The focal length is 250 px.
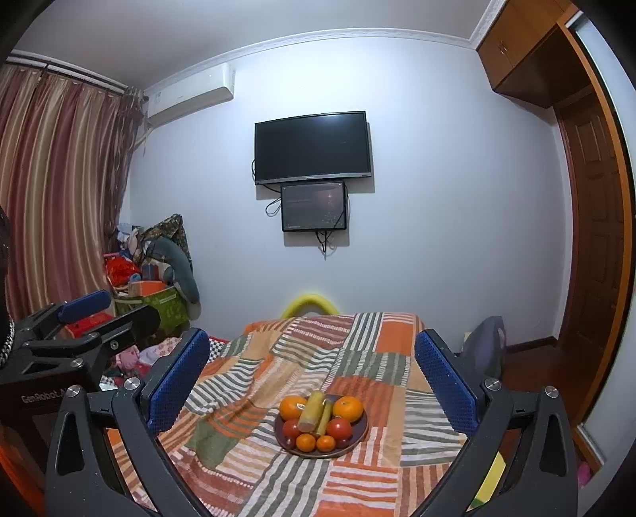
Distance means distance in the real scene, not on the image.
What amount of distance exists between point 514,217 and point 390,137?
1.03m

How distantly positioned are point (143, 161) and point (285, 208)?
1.52m

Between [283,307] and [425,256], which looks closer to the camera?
[425,256]

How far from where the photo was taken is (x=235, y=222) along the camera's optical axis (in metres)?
1.61

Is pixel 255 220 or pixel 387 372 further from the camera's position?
pixel 255 220

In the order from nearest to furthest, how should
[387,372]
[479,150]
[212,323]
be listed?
[387,372], [479,150], [212,323]

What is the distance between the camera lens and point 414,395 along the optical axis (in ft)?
1.72

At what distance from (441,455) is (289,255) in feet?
4.58

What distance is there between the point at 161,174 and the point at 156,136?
16.44 inches

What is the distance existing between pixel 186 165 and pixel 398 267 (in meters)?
1.71

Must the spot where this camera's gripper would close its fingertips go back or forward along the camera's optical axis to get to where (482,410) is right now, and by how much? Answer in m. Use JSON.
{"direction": "back", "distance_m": 0.078}

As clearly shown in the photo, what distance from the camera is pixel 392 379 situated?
57.4cm

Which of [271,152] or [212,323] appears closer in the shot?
[271,152]

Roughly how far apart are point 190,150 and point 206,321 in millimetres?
1353

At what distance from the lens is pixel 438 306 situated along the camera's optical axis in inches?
56.88

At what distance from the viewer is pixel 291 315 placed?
1601mm

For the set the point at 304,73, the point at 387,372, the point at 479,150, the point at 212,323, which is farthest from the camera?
the point at 212,323

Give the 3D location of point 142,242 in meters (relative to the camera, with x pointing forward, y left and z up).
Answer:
(1.552, 1.277, 0.162)

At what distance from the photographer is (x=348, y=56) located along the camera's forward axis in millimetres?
1290

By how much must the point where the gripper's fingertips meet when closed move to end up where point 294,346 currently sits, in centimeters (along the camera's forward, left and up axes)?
(59.7, 5.2, -21.7)

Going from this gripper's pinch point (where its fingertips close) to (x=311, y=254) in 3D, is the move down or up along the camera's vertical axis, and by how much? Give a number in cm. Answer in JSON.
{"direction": "up", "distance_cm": 9.6}

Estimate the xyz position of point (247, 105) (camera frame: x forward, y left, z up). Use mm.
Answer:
(1481, 461, 1146)

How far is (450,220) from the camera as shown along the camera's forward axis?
4.441 feet

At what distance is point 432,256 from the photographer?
4.626 feet

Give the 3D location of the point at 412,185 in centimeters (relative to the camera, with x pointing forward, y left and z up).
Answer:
(137.1, -62.9, 48.4)

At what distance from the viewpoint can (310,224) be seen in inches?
56.76

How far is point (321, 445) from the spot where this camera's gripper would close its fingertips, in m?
0.36
